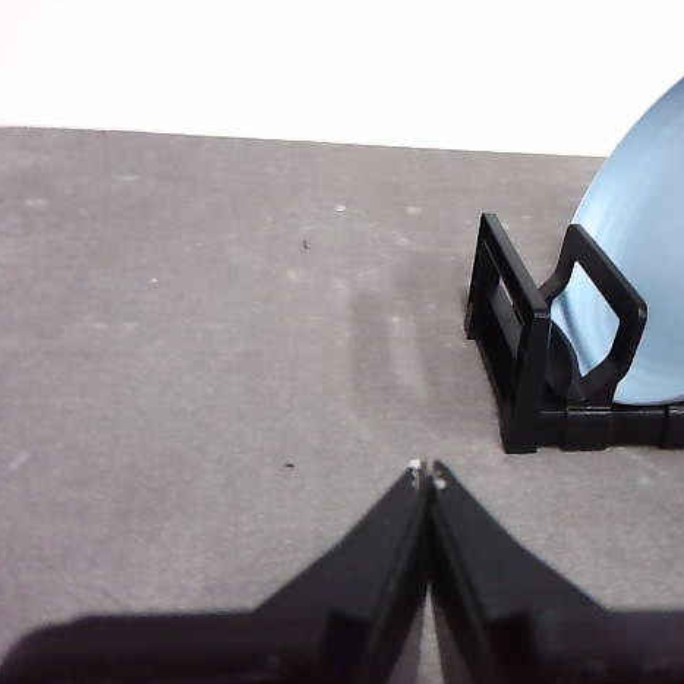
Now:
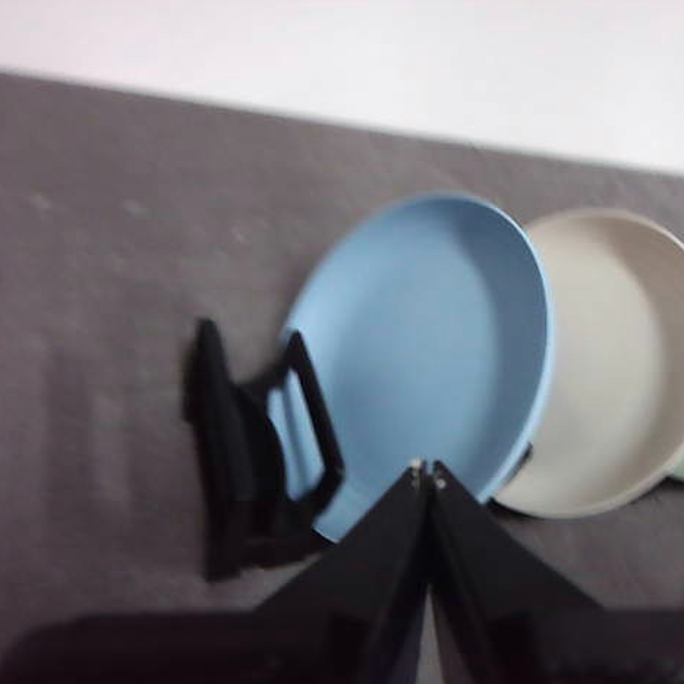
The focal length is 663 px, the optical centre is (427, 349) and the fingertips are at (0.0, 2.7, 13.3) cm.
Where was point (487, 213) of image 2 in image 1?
out of view
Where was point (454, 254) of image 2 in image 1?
out of view
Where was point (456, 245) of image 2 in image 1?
out of view
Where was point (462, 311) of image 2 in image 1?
out of view
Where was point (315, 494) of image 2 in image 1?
[613, 355]
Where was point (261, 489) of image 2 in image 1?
[550, 372]
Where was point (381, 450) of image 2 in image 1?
[678, 331]
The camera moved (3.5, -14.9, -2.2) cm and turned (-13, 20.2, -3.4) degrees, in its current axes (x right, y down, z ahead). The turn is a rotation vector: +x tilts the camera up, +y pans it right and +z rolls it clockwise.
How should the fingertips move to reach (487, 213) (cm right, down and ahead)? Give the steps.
Same point in image 1: out of view, so can't triangulate
Depth ≈ 35.5 cm
Right of the camera = (x - centre x) * depth / focal length = (487 - 427) * 35.5 / 663 = 3.2 cm
Down from the camera = (y - centre y) * depth / focal length = (213 - 349) * 35.5 / 663 = -7.3 cm
Offset = (right, down, depth) - fingertips = (3.2, -7.3, 35.5) - (0.0, 2.7, 13.3) = (3.2, -10.0, 22.2) cm
If I closed now, would that point be between the fingertips? no
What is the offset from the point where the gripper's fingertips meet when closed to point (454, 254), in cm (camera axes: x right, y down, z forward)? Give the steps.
Same point in image 1: out of view, so can't triangulate
Depth ≈ 38.7 cm
Right of the camera = (x - centre x) * depth / focal length = (454 - 427) * 38.7 / 663 = 1.6 cm
Down from the camera = (y - centre y) * depth / focal length = (254 - 349) * 38.7 / 663 = -5.5 cm
Offset = (right, down, depth) - fingertips = (1.6, -5.5, 38.7) - (0.0, 2.7, 13.3) = (1.6, -8.2, 25.4) cm
If I closed now, would that point be between the fingertips? no
